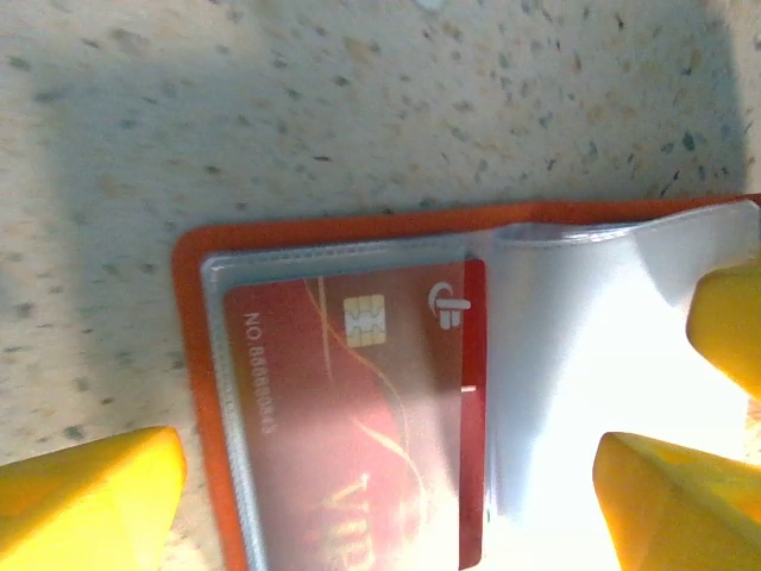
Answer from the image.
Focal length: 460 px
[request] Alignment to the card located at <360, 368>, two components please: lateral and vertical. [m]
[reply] 0.006 m to the left / 0.006 m up
